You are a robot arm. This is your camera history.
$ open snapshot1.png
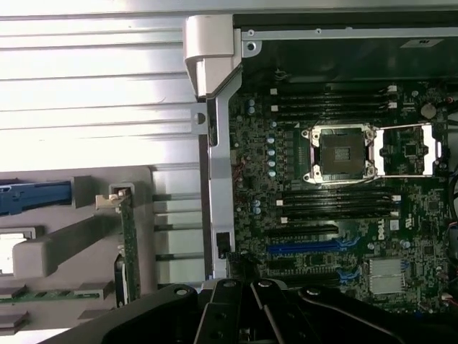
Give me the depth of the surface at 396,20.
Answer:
20.9 centimeters from the camera.
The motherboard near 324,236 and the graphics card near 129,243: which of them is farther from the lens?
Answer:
The motherboard sits farther back.
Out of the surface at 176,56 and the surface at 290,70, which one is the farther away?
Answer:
The surface at 176,56.
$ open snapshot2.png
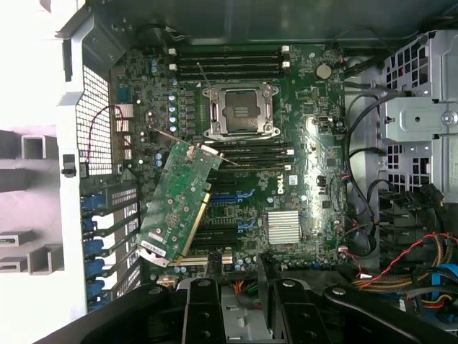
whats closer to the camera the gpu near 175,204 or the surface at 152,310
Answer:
The nearer one is the surface at 152,310.
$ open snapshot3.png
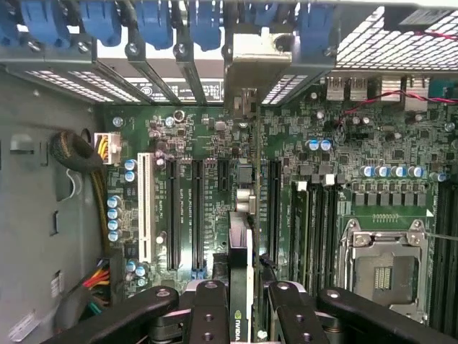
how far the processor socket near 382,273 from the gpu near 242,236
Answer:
I get 17.2 centimeters.
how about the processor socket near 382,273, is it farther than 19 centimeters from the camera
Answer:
yes
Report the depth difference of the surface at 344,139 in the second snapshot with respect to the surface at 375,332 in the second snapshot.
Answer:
About 30.8 centimeters further away.
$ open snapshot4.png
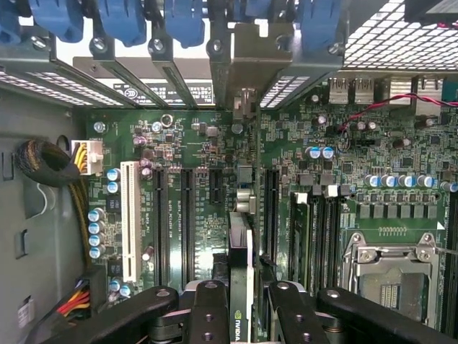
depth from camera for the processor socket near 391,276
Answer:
Roughly 21.7 centimeters from the viewpoint.
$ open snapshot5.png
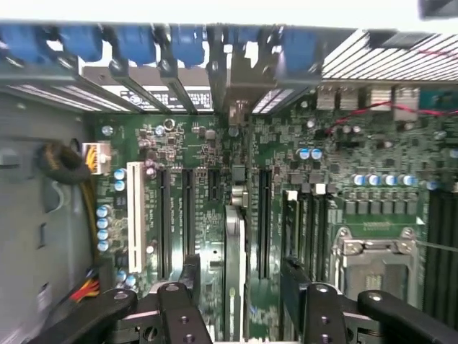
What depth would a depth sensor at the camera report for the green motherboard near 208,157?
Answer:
Maybe 22.9 centimeters.
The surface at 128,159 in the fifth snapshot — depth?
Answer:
The depth is 22.7 centimeters.
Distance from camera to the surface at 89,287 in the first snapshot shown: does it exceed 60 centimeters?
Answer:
no
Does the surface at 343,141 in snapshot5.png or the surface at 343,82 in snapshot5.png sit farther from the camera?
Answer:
I think the surface at 343,141 in snapshot5.png.
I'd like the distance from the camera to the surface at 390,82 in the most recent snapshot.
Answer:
It's 19.3 centimeters away.
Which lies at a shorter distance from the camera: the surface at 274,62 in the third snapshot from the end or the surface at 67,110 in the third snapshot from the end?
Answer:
The surface at 274,62 in the third snapshot from the end is the nearer one.
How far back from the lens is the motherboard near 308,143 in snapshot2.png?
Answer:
38.9 centimeters or so.
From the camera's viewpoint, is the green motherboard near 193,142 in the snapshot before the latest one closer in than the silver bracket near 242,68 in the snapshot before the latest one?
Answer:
no
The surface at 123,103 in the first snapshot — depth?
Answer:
It's roughly 36.9 centimeters from the lens.
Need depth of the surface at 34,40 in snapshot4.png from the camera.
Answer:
Maybe 9.5 centimeters.
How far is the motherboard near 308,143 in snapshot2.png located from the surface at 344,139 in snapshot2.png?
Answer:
They're about 5.0 centimeters apart.
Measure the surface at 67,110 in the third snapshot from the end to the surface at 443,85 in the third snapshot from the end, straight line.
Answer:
Around 27.9 centimeters, point to point.
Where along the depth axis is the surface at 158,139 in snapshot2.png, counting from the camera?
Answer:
That's 38.3 centimeters.
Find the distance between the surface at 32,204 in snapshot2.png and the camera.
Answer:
The camera is 39.7 centimeters from the surface at 32,204 in snapshot2.png.
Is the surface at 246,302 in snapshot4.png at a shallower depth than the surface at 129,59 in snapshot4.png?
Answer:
no
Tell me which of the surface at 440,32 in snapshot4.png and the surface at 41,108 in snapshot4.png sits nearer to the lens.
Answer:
The surface at 440,32 in snapshot4.png, it seems.
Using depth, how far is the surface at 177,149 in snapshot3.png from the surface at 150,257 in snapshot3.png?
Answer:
Roughly 8.8 centimeters.
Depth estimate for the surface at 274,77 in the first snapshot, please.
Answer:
33.2 centimeters from the camera.
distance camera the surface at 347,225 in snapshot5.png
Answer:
Roughly 23.6 centimeters.
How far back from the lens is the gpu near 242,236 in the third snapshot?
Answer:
I'd say 13.3 centimeters.
